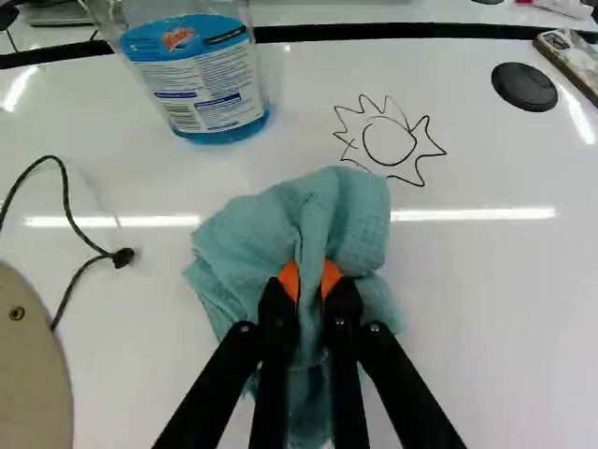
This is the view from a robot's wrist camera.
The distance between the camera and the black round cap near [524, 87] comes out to two hundred eighty-two millimetres.
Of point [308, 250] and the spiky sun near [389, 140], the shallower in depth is point [308, 250].
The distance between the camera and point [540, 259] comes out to two hundred fifteen millimetres.
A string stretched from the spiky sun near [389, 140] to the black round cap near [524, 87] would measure two hundred eight millimetres.
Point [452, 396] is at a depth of one hundred eighty millimetres.
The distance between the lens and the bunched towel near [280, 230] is one hundred fifty-seven millimetres.
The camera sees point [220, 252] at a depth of one hundred seventy millimetres.
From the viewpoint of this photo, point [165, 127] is two hundred sixty-six millimetres away.
